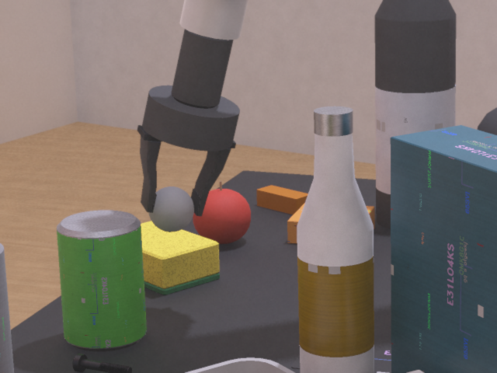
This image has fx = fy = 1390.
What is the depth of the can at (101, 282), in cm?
125.0
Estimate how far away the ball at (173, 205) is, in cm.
129.5
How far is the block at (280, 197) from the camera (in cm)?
169.2
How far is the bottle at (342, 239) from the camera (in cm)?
106.1
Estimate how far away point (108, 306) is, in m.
1.207
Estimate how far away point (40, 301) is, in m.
3.994
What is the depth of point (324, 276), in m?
1.073
